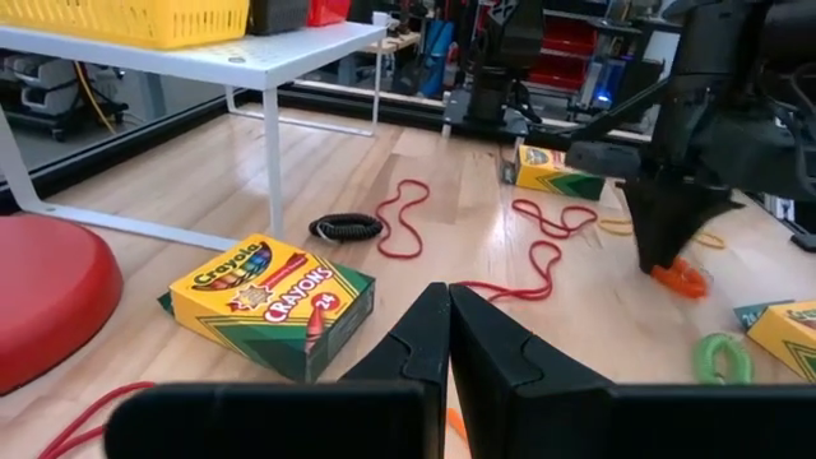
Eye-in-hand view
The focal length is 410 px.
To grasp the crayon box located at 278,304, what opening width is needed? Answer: 0.100 m
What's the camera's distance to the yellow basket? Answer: 0.235 m
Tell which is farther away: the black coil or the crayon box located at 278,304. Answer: the black coil
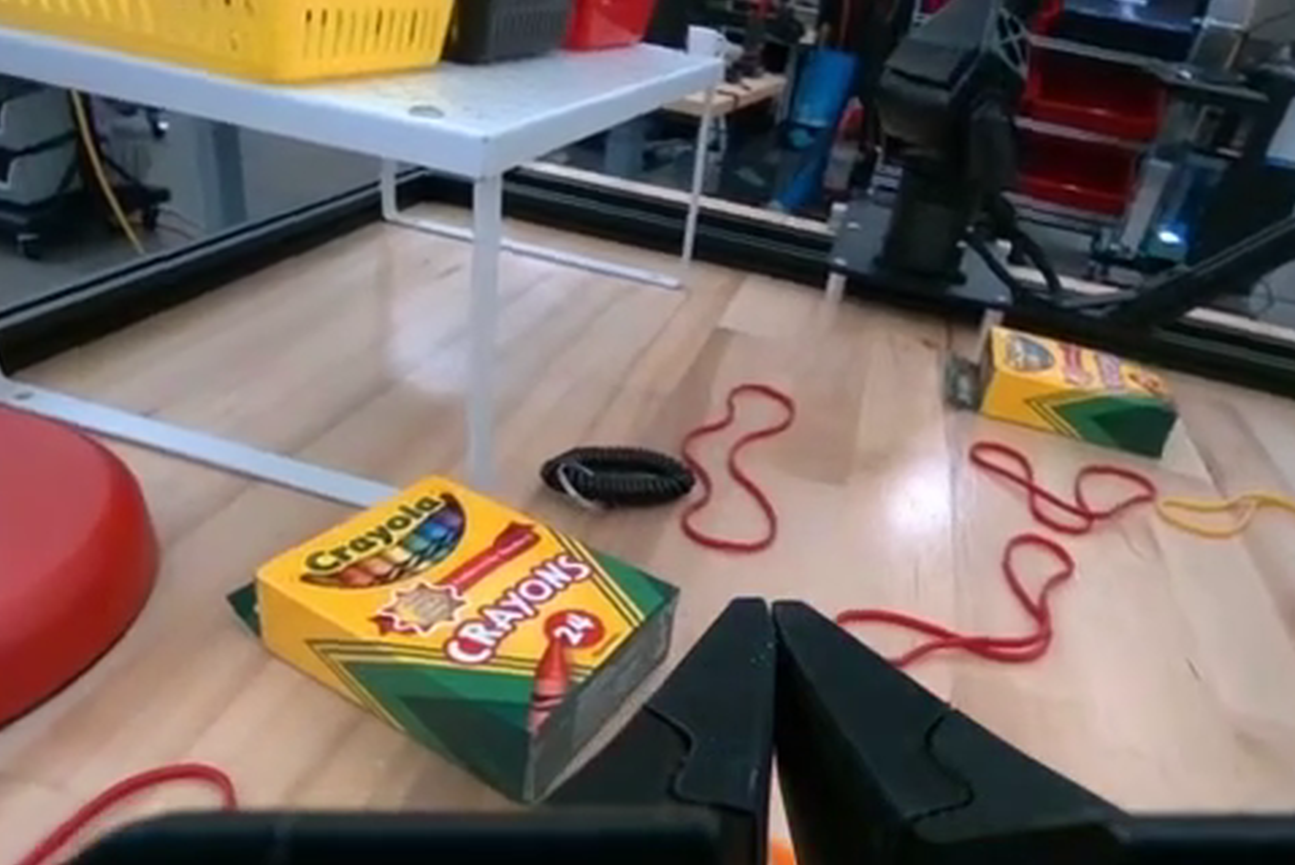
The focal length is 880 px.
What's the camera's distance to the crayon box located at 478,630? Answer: 0.232 m
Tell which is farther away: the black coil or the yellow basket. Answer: the black coil
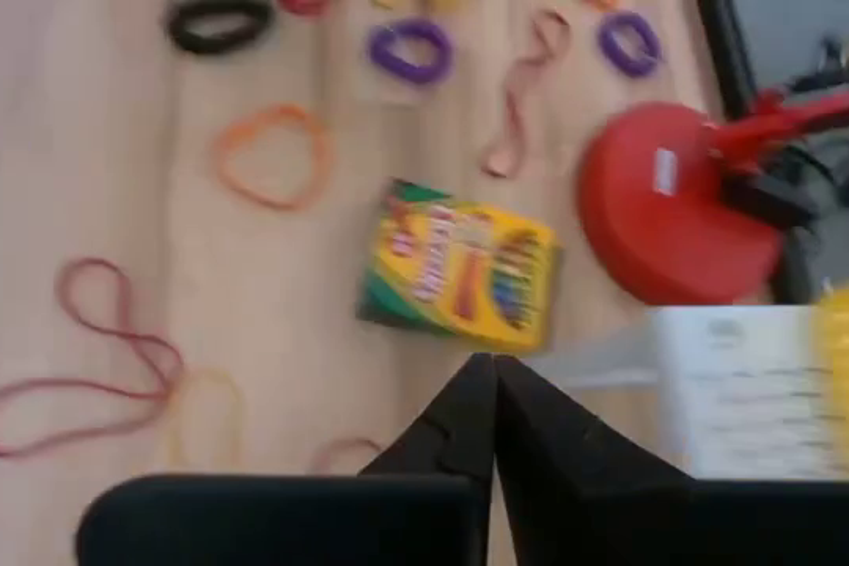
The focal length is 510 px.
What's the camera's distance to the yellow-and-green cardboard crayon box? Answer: 0.269 m
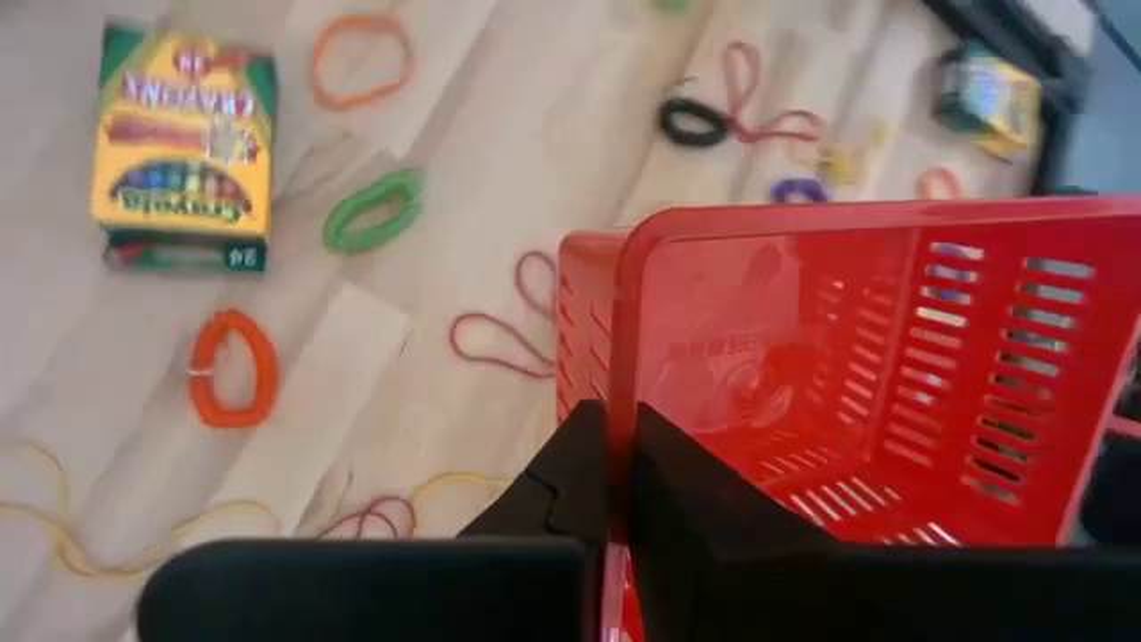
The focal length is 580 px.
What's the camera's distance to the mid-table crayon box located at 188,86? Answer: 0.279 m
